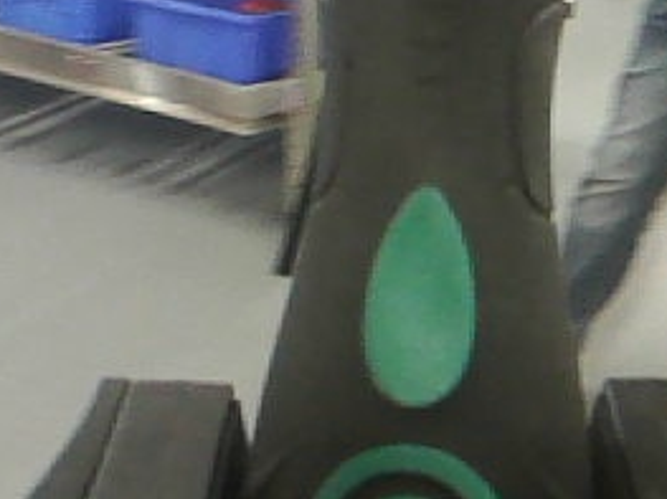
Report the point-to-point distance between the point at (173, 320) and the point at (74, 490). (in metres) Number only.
2.33

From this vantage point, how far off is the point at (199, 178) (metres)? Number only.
2.99

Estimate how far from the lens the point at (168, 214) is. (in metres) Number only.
2.81

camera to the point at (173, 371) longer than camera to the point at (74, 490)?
yes

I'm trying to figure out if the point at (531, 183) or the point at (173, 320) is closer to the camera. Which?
point at (531, 183)

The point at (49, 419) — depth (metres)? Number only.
2.13

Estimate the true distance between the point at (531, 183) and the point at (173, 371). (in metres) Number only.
2.17

